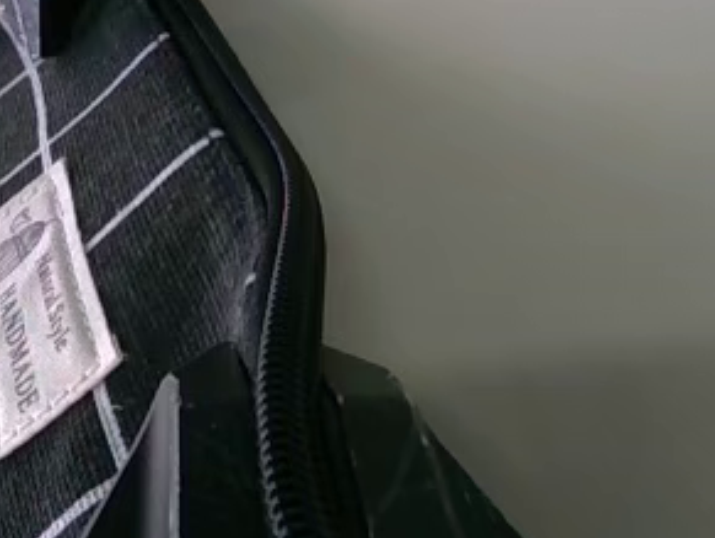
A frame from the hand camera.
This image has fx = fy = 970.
### distance from camera to the spot at pixel (202, 187) in millimeters? Answer in a sentence.
The camera is separated from the spot at pixel (202, 187) by 123 millimeters.

### nearer the camera? the spot at pixel (347, 475) or the spot at pixel (45, 522)
Answer in a sentence.
Between the spot at pixel (347, 475) and the spot at pixel (45, 522), the lens is nearest to the spot at pixel (347, 475).

### Which one is farther, camera-wise: the spot at pixel (60, 111) or the spot at pixel (254, 153)? Answer in a sentence.
Of the spot at pixel (60, 111) and the spot at pixel (254, 153), the one with the larger depth is the spot at pixel (60, 111).

